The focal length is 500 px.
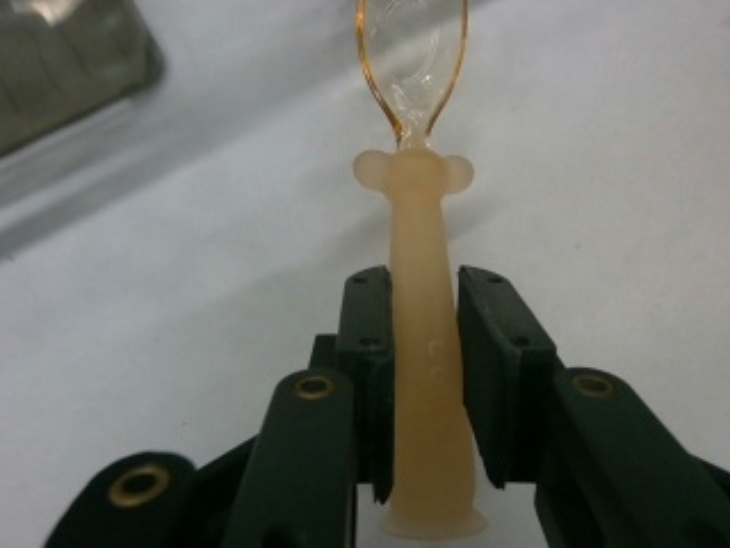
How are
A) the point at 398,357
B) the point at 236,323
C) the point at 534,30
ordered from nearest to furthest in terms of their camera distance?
the point at 398,357 < the point at 236,323 < the point at 534,30

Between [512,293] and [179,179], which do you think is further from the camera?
[179,179]

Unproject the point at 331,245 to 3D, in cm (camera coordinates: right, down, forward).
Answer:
(-0.8, -0.7, 12.8)

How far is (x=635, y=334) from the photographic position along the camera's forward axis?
0.403ft

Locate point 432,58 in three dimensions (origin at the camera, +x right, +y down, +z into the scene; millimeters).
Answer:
(19, -61, 139)

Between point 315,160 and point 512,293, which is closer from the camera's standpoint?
point 512,293

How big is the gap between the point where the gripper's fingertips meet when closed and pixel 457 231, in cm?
2.7

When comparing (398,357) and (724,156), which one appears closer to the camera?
(398,357)

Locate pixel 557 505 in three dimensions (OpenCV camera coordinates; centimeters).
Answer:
(2.6, 3.1, 6.6)

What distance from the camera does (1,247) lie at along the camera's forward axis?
128 millimetres

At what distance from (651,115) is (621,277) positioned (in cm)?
5.0

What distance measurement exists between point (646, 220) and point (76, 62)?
148mm

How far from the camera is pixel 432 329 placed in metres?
0.089

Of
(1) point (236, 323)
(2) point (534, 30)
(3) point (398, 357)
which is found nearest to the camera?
(3) point (398, 357)

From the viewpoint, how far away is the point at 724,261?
0.418 feet

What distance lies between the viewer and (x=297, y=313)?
0.124 m

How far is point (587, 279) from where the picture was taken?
0.126 m

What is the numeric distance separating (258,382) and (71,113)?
84 mm

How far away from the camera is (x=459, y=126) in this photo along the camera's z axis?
0.447 ft

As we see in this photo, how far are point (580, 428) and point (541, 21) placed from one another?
0.426 ft

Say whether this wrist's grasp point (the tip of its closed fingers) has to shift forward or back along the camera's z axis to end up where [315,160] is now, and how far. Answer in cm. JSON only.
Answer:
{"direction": "forward", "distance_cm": 2.1}

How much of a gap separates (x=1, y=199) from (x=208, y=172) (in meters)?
0.053

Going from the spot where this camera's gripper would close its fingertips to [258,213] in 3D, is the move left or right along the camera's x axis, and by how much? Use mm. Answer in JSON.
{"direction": "left", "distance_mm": 41}

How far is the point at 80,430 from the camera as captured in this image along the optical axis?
0.385 feet

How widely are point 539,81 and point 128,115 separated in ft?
0.378

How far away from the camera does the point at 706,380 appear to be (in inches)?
4.72

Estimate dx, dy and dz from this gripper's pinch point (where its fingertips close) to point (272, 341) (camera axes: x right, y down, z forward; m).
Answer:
(-0.036, 0.009, 0.009)
